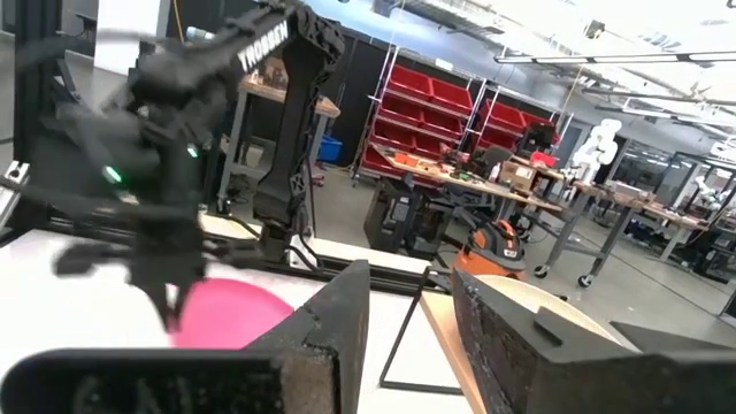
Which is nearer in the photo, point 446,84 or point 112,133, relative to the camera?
point 112,133

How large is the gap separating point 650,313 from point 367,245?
2.684 meters

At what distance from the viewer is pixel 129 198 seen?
300 mm

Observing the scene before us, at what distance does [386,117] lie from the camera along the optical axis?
3.872 m

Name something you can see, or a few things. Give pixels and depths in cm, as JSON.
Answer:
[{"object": "magenta plate", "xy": [230, 316], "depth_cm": 49.9}]

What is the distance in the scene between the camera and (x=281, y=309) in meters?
0.541

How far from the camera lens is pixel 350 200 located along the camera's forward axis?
3.823m

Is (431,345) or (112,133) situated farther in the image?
(431,345)

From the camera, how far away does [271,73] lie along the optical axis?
9.142 ft

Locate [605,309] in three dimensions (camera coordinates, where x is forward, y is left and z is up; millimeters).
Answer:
(3114, -1998, -856)

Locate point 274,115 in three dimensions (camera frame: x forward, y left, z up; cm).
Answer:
(326.0, 83.8, 82.0)

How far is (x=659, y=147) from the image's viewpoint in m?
4.754

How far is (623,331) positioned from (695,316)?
150.2 centimetres

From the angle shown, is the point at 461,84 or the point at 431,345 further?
the point at 461,84

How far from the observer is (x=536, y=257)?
12.132ft

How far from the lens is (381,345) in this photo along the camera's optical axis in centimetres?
55.5

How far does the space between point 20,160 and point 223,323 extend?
372mm

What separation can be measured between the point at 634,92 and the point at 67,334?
5.842m
